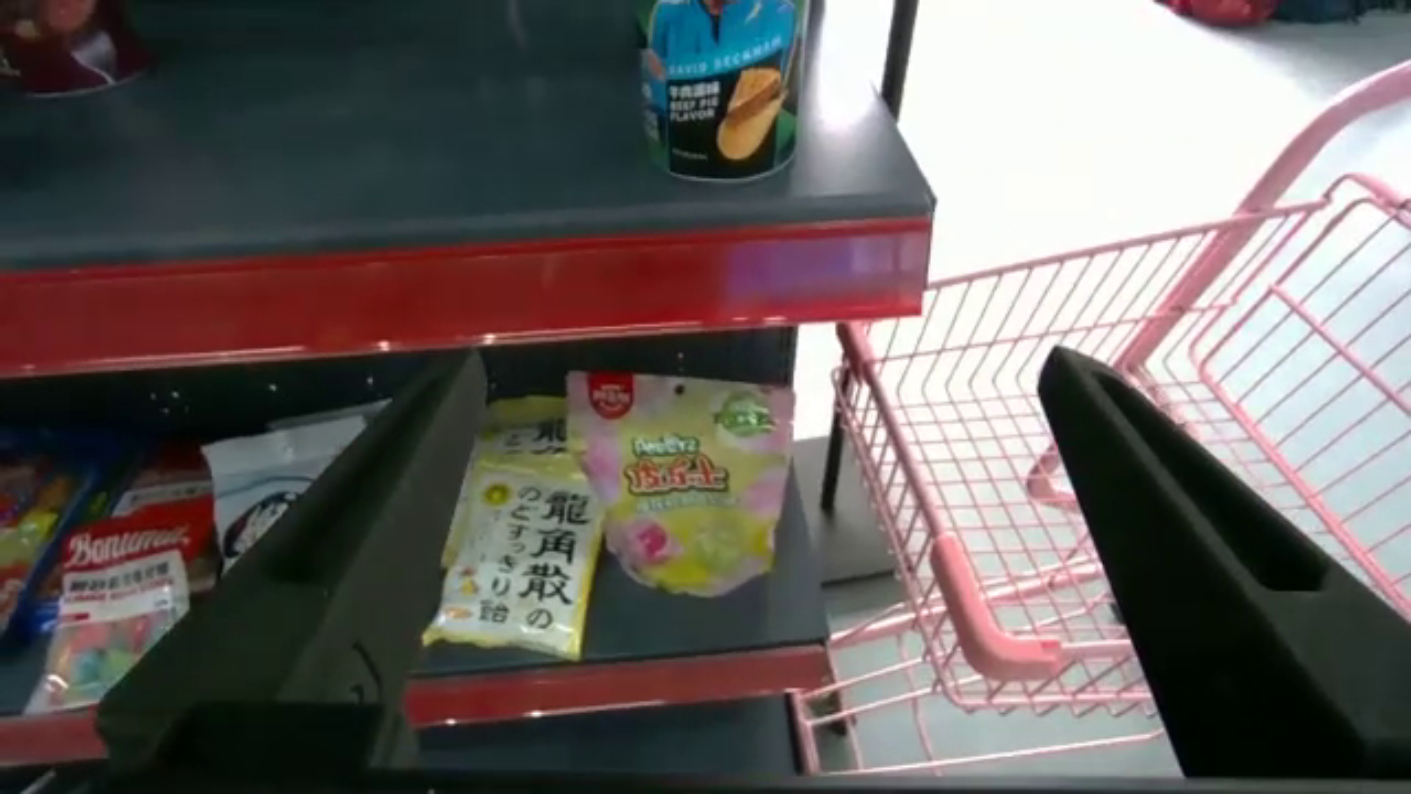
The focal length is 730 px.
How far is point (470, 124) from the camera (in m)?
0.342
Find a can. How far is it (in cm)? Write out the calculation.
Pixel: (722, 45)
Edge pixels: (642, 90), (799, 90)
Size in pixels = 799 − 642 = 157 px
Physical size ≈ 6.0 cm
Distance = focal length × physical size / size in pixels = 730 × 6.0 / 157 = 27.9 cm
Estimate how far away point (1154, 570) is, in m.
0.095
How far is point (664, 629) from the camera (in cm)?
61.0
